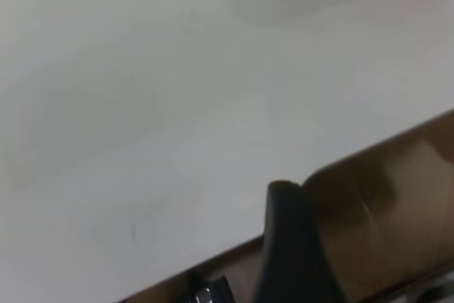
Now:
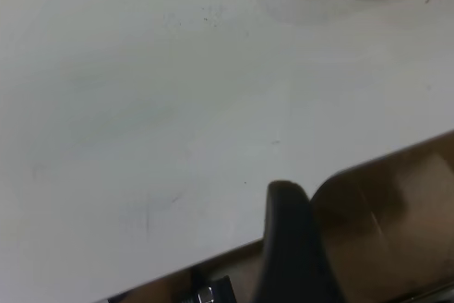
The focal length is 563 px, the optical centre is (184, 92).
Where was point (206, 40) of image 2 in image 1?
[180, 47]
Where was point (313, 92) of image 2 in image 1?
[290, 90]
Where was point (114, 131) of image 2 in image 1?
[97, 145]
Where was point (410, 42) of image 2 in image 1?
[380, 33]
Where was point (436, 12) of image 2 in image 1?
[404, 1]
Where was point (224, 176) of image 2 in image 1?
[209, 181]
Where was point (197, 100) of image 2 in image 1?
[177, 107]
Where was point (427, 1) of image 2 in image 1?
out of view
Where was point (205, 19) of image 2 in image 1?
[178, 27]
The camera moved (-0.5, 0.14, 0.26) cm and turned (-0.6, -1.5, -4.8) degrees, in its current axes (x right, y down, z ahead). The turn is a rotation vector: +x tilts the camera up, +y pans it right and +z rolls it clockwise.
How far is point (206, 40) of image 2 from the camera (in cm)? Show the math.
Same point in image 1: (180, 47)
Lens distortion: small
With the camera's turn undone = (180, 47) rotated by (0.6, 1.5, 4.8) degrees = (199, 41)
Parallax in x = 199 − 206 = -7 px, too small to triangulate
Depth ≈ 41.7 cm
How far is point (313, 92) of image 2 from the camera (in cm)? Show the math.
Same point in image 1: (290, 90)
Lens distortion: small
With the camera's turn undone = (290, 90) rotated by (0.6, 1.5, 4.8) degrees = (305, 94)
Parallax in x = 305 − 313 = -8 px, too small to triangulate
Depth ≈ 40.0 cm
